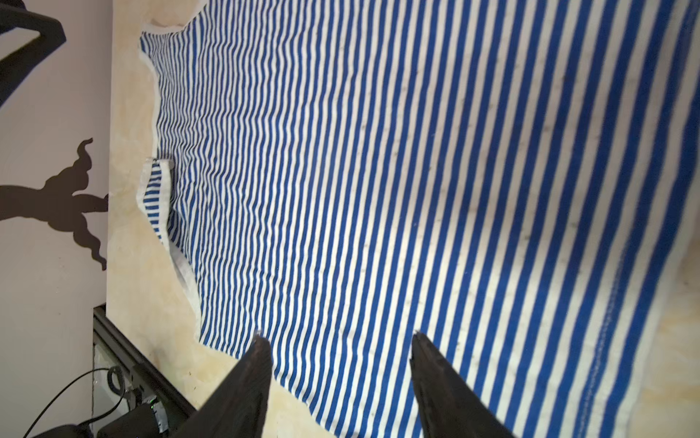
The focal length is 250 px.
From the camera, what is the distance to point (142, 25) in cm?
37.9

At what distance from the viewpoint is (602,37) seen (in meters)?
0.121

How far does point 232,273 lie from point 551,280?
0.898ft

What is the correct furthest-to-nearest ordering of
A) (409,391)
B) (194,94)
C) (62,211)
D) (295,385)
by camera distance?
(62,211) > (194,94) > (295,385) > (409,391)

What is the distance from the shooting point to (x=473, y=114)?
0.150m

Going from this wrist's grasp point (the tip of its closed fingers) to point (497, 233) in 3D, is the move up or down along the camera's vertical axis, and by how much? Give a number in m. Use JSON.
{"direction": "up", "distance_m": 0.037}

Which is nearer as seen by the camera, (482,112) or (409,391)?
(482,112)

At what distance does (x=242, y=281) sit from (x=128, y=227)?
304 millimetres

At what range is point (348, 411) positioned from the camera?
0.200 m

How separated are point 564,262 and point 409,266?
8.2cm

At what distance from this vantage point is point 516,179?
140mm

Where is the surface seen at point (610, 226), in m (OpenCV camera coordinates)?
(0.133, 0.008, 0.120)

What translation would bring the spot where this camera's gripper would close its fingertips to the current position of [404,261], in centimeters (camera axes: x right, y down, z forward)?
(4.6, -1.6, 7.9)

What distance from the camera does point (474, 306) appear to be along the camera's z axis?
0.151 metres

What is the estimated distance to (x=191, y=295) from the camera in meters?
0.320

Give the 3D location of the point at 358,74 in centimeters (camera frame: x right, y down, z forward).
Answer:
(1.4, -9.7, 19.0)

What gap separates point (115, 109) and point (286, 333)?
1.609ft

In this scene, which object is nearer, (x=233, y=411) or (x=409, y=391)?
(x=233, y=411)

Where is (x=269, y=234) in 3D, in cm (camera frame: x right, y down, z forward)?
(-7.0, 2.3, 24.3)

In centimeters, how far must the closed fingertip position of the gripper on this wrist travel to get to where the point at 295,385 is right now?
17.4

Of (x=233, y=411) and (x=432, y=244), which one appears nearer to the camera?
(x=233, y=411)

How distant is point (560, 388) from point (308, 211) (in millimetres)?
190

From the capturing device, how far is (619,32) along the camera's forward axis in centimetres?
11.8

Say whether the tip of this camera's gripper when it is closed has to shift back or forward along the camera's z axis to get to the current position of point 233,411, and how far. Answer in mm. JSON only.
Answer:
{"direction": "back", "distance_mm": 31}

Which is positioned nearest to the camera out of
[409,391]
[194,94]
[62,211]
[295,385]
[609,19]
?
[609,19]

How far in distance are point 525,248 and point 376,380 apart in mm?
137

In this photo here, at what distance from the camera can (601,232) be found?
0.400ft
